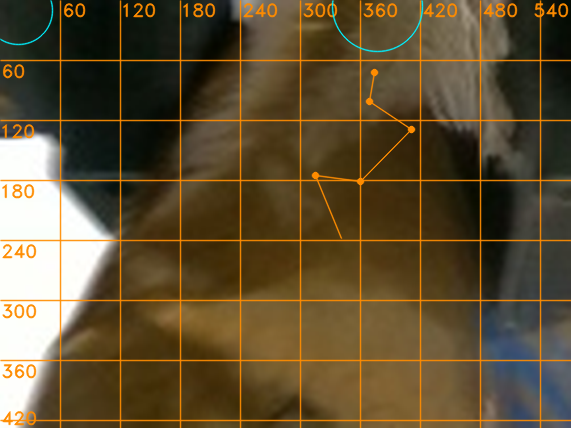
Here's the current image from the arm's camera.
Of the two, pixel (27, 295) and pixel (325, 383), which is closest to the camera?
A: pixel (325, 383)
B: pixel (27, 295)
A
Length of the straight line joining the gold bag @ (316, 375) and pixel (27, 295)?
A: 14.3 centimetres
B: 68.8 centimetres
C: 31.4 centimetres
C
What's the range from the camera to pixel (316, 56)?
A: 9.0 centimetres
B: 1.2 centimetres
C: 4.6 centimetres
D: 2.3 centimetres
A
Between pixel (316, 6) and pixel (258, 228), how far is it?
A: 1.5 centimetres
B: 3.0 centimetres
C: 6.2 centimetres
B
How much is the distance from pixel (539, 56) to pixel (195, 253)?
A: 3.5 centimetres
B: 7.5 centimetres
A
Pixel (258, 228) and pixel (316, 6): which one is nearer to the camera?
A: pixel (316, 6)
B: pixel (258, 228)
B
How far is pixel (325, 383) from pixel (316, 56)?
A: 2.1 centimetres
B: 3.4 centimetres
B
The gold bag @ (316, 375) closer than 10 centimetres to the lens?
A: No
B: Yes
B
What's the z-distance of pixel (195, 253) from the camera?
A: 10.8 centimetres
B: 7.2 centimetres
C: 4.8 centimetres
B
